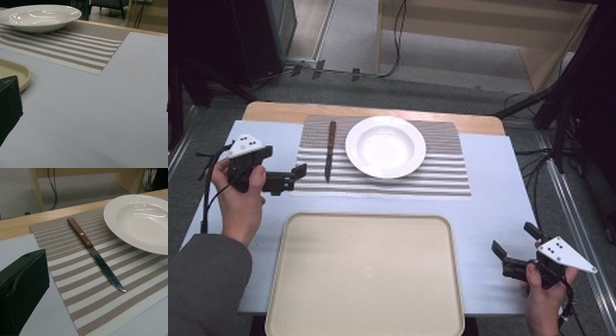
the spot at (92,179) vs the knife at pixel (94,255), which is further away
the spot at (92,179)
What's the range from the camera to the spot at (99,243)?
about 31.0 cm
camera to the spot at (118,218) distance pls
about 33.5 cm
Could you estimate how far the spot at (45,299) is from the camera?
about 22.9 cm
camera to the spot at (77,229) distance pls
about 32.5 cm
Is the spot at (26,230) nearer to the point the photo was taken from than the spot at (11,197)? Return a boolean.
true
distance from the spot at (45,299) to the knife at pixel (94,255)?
about 11.2 cm
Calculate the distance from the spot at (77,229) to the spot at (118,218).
about 9.6 cm
